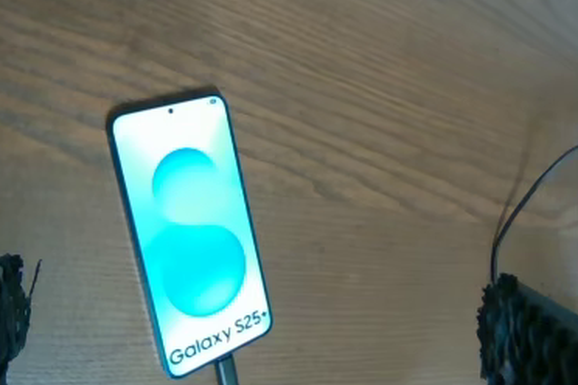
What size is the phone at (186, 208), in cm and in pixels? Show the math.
Real span ≈ 15.9 cm
Edge pixels: (163, 98), (218, 357)
Apparent span = √((218 − 163)² + (357 − 98)²) = 265 px
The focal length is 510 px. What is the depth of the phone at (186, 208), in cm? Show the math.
Depth = focal length × real span / apparent span = 510 × 15.9 / 265 = 30.6 cm
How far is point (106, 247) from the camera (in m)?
0.28
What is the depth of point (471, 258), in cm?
45.7
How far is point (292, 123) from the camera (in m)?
0.35
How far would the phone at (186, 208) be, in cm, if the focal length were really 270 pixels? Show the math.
Depth = focal length × real span / apparent span = 270 × 15.9 / 265 = 16.2 cm
